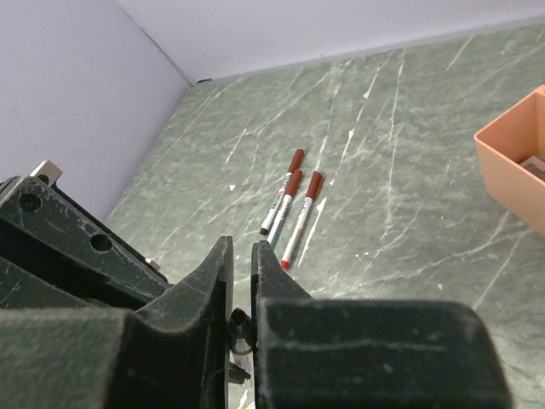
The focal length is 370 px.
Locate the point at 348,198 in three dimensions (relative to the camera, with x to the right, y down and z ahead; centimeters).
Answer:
(9.6, -0.7, 46.9)

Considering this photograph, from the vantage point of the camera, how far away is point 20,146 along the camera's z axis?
2.165ft

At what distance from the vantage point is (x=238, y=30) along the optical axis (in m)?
0.711

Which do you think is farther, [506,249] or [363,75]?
[363,75]

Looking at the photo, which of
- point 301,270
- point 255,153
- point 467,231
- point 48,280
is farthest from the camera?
point 255,153

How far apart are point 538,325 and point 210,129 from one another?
2.006ft

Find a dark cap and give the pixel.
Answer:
[238, 324]

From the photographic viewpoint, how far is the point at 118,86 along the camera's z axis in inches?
31.20

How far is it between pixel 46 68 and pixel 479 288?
2.564 ft

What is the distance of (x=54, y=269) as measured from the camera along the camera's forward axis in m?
0.154

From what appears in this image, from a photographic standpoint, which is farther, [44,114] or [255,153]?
[44,114]

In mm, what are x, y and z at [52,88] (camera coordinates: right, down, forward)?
(-425, -224, 693)

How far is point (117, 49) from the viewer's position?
0.783m

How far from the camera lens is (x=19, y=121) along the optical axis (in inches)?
25.79

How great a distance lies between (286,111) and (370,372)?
63.1cm

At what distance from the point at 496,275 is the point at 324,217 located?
0.198 metres

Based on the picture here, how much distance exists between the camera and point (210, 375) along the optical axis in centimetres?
8.5

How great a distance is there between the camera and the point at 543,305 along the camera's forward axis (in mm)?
307
